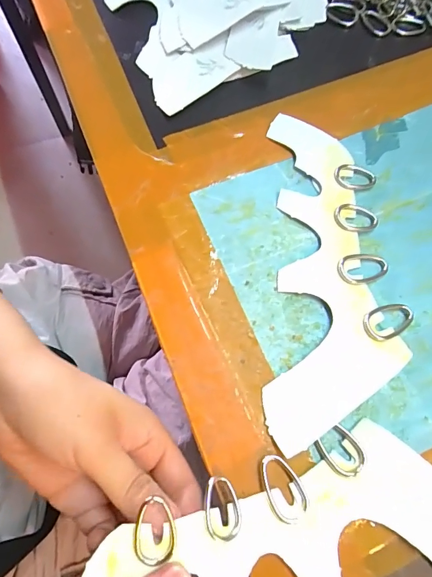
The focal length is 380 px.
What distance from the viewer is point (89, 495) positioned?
0.210m

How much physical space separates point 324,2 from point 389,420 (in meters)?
0.339

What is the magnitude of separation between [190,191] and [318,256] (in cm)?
9.8

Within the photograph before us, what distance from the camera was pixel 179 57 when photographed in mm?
297

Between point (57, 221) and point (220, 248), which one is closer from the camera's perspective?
point (220, 248)

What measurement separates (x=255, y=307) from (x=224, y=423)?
0.071 metres

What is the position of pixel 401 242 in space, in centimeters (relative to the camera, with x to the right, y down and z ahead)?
(12.5, -3.1, 26.0)

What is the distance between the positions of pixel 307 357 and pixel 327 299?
39 mm

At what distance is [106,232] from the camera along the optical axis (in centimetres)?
120.3

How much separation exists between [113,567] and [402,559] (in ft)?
0.475

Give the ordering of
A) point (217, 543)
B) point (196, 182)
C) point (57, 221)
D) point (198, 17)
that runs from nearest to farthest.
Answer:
point (217, 543) < point (196, 182) < point (198, 17) < point (57, 221)

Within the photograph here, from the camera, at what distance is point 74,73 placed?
30.1cm

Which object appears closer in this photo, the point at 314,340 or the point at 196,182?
the point at 314,340

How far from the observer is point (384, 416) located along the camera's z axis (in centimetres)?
22.2

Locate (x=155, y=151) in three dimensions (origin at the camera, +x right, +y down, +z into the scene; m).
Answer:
(-0.044, -0.099, 0.277)

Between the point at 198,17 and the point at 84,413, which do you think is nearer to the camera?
the point at 84,413

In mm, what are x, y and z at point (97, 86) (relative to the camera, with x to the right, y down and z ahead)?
(-92, -156, 297)

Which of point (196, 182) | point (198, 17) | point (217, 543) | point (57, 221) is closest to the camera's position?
point (217, 543)

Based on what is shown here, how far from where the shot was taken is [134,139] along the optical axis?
28.1 centimetres

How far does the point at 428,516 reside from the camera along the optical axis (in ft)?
0.647

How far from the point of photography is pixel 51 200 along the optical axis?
1.181 m

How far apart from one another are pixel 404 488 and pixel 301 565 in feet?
0.216

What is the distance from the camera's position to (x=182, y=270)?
0.247 meters
